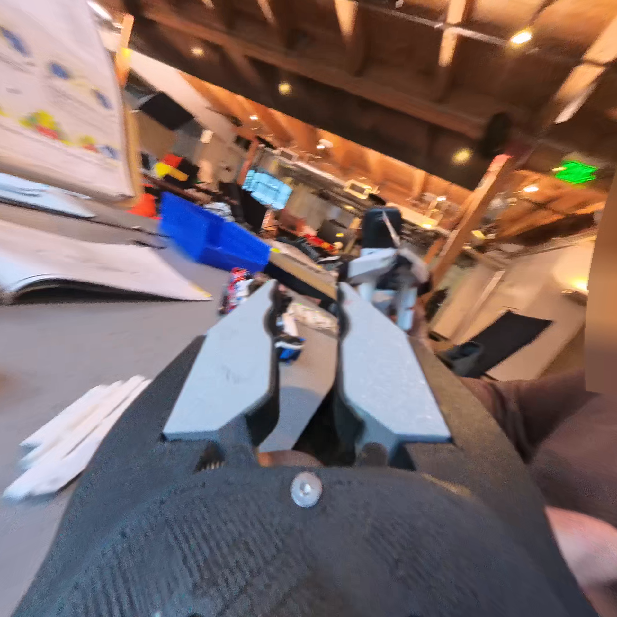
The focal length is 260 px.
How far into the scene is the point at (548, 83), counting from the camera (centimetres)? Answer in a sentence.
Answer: It's about 275.2 cm away.
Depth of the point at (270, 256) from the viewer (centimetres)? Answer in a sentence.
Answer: It's 87.1 cm away.
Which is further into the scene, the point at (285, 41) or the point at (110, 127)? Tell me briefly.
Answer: The point at (285, 41), I'd say.
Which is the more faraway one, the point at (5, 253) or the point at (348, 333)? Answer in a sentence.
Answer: The point at (5, 253) sits farther back.
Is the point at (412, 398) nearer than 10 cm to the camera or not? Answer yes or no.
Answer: yes
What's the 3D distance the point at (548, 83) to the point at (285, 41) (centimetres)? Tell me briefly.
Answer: Estimated: 343.1 cm.
